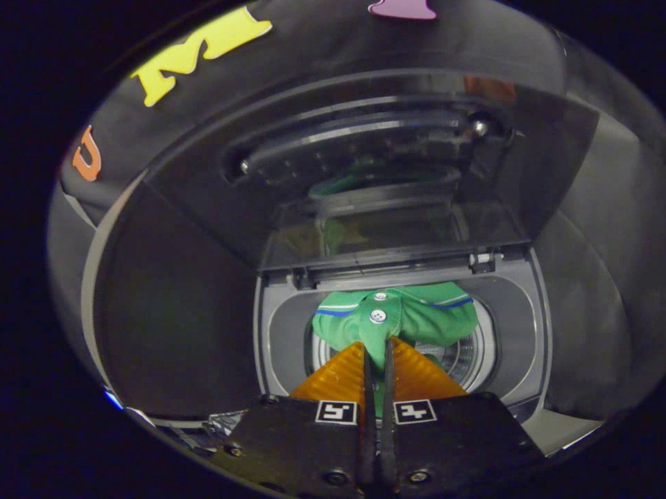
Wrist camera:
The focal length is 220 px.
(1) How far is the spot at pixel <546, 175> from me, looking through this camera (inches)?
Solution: Around 4.2 inches.
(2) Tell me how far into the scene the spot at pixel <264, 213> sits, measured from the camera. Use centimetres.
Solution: Approximately 19.0 centimetres.
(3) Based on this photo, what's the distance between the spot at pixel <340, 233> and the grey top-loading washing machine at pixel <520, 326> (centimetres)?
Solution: They're about 25.8 centimetres apart.
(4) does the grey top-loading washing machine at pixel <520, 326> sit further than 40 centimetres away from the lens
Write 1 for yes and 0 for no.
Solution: 0
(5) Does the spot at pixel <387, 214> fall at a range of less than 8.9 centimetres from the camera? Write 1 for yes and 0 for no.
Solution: 0
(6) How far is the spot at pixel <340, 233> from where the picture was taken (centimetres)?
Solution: I'd estimate 21.5 centimetres.
